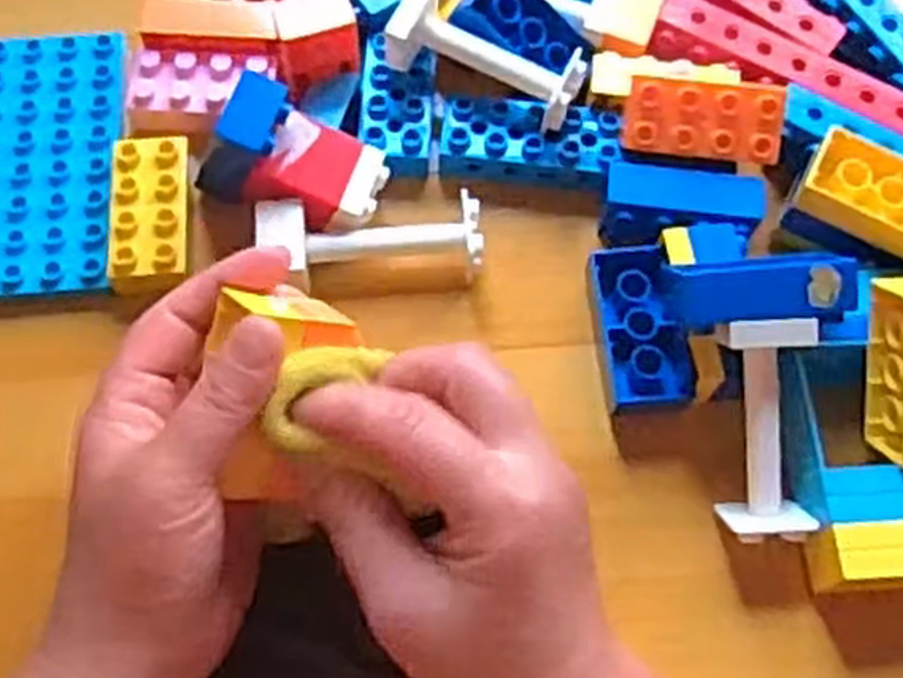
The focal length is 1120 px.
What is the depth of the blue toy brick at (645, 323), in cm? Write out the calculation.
Opposite edges: (629, 248), (655, 411)
Physical size ≈ 6.7 cm
Size in pixels = √((655 − 629)² + (411 − 248)²) = 165 px
Depth = focal length × physical size ÷ size in pixels = 1120 × 6.7 ÷ 165 = 45.5 cm
